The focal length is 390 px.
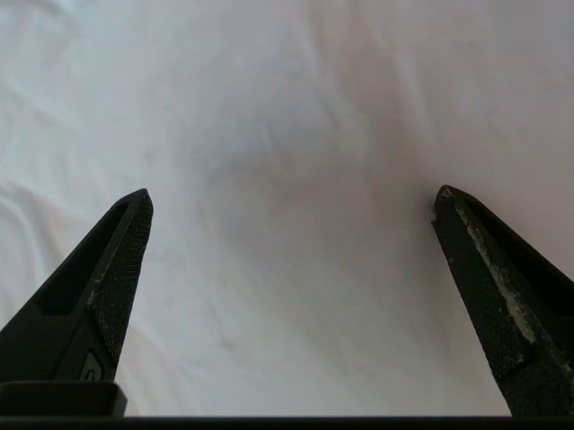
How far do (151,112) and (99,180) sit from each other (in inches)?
3.04

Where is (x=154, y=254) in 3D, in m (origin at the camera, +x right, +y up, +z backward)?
(-0.117, -0.034, -0.330)

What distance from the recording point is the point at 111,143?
330mm

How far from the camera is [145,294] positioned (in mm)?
334

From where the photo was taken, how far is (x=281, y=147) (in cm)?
28.7

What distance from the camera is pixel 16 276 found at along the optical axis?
13.04 inches

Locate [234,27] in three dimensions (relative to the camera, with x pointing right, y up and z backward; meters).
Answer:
(-0.042, 0.145, -0.292)

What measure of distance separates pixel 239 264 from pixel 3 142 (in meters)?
0.246

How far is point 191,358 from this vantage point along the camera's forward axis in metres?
0.321

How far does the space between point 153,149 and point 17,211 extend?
0.461 ft

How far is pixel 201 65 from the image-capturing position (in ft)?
1.000

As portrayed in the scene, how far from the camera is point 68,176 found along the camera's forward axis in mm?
332

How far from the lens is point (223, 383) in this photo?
316 millimetres

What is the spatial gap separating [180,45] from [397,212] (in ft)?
0.716

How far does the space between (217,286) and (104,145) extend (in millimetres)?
161

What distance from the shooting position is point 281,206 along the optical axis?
0.293 metres

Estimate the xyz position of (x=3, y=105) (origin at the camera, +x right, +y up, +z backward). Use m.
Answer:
(-0.259, 0.100, -0.331)

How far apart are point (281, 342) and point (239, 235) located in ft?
0.297
